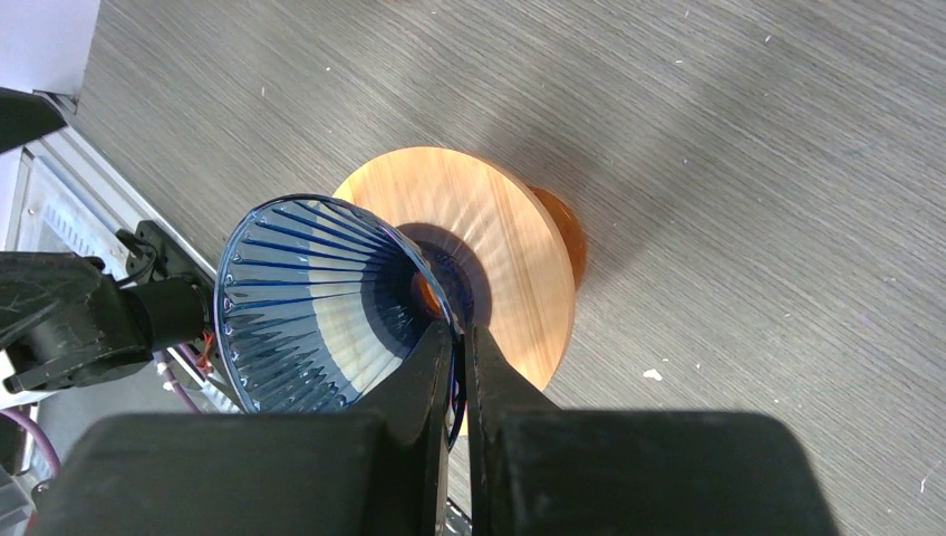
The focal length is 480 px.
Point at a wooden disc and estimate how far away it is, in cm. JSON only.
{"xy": [507, 223], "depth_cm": 17.5}
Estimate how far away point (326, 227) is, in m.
0.157
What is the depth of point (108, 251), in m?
0.515
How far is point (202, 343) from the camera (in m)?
0.464
